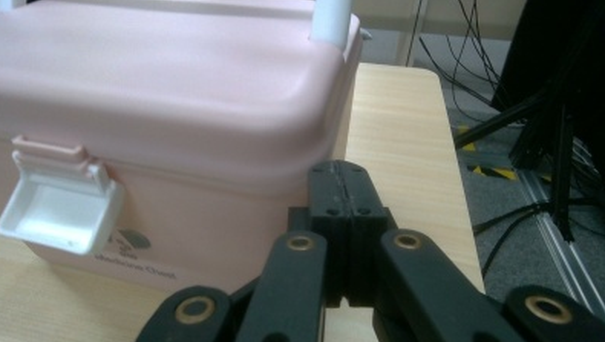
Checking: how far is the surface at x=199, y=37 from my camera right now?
0.161 meters.

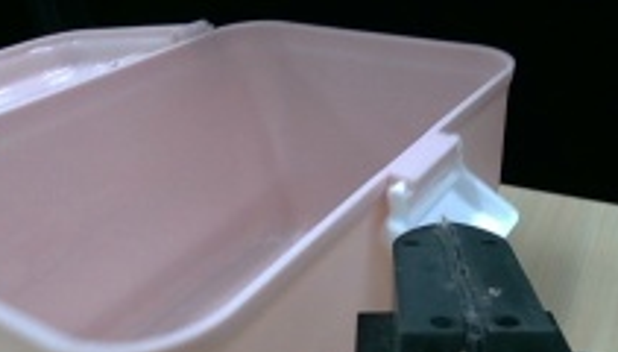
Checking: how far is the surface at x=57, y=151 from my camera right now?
0.273 meters.

